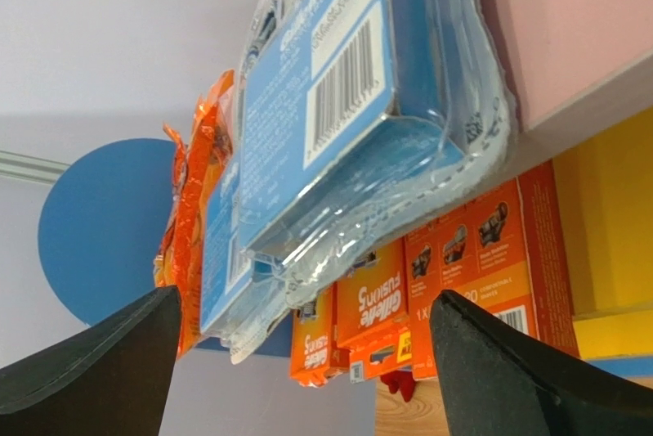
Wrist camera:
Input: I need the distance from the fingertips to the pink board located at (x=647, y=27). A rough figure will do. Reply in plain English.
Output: 10 cm in a straight line.
